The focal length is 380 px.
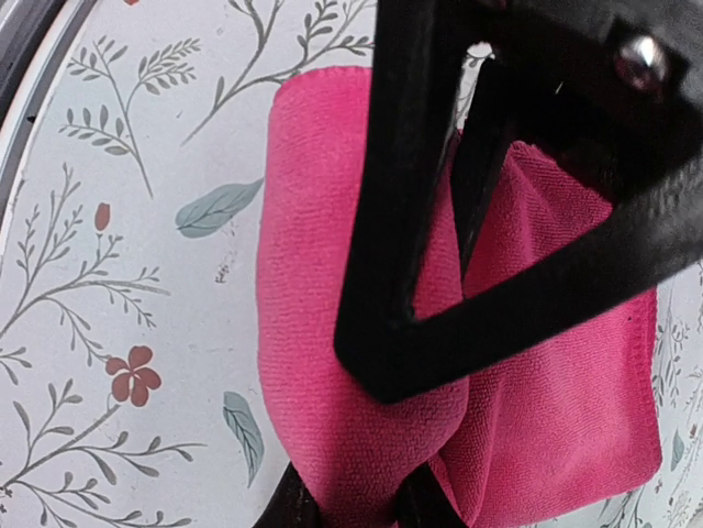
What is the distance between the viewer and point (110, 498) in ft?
0.288

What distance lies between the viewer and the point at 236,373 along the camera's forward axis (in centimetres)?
10.3

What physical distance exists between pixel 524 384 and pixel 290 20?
154 mm

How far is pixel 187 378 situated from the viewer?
9.9 centimetres

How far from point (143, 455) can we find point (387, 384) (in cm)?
8.7

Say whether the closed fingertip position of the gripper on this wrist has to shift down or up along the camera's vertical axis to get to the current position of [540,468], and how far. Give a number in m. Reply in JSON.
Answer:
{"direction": "down", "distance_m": 0.023}

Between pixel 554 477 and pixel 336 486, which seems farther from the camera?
pixel 554 477

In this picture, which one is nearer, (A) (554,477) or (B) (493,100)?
(B) (493,100)

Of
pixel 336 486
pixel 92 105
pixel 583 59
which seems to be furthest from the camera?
pixel 92 105

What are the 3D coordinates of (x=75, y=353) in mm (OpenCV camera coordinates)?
(-85, 28, 91)

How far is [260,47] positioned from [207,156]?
4.4 cm

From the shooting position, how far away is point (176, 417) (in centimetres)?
9.7

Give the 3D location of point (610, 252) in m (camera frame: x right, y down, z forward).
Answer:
(0.030, -0.001, 0.036)

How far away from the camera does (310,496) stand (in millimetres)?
65

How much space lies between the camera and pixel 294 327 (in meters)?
0.068

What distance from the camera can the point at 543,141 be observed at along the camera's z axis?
0.080 m

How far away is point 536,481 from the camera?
10.9 centimetres

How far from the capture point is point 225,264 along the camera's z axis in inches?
4.15

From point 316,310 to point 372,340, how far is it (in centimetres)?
1.2

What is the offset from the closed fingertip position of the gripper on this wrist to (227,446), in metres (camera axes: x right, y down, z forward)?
(-0.039, 0.004, 0.007)

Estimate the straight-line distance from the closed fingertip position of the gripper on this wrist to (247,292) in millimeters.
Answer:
56

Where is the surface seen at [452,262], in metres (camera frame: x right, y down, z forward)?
(0.019, 0.000, 0.072)

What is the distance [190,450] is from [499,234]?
0.120 meters

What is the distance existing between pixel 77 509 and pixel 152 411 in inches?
2.09

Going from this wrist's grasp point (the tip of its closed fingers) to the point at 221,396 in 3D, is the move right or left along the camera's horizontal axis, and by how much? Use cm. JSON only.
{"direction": "left", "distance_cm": 4.0}

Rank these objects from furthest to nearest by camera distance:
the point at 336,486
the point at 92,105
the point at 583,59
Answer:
the point at 92,105, the point at 336,486, the point at 583,59

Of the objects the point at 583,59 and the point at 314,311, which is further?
the point at 314,311
